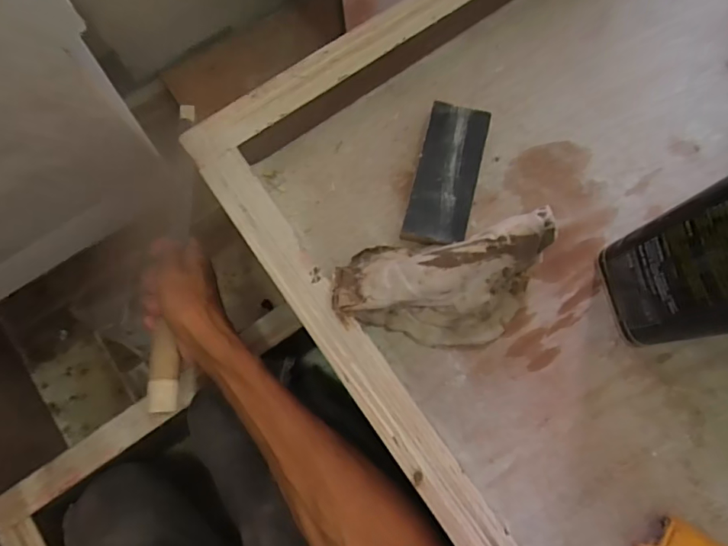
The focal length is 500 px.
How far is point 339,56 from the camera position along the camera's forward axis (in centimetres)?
42.4

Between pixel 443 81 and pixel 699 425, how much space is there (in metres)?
0.361

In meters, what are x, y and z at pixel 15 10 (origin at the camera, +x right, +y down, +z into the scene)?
(-0.200, -0.151, 0.288)

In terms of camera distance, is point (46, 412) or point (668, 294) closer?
point (668, 294)

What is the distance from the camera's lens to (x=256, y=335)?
0.572 meters

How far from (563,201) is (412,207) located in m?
0.137

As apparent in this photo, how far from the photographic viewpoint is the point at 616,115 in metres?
0.464

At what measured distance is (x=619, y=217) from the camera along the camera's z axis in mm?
438

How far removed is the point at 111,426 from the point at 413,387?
0.348m

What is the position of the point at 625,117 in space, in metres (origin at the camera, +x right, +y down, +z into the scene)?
(0.241, -0.143, 0.463)

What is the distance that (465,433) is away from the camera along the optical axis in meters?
0.394

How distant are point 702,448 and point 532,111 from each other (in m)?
0.313

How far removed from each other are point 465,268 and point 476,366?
88 mm

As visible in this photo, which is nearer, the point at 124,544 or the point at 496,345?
the point at 496,345

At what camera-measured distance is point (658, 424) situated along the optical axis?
15.67 inches

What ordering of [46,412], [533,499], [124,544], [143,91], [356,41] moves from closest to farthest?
[533,499]
[356,41]
[124,544]
[46,412]
[143,91]

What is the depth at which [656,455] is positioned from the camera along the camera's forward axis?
1.277ft

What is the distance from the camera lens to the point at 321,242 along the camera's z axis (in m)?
0.432

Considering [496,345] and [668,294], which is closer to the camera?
[668,294]

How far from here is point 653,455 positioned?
1.279 ft

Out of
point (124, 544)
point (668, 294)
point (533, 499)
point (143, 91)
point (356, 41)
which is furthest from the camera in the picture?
point (143, 91)

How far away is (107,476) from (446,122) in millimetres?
491

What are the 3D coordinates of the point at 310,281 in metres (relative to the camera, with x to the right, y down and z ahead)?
(-0.040, 0.007, 0.379)
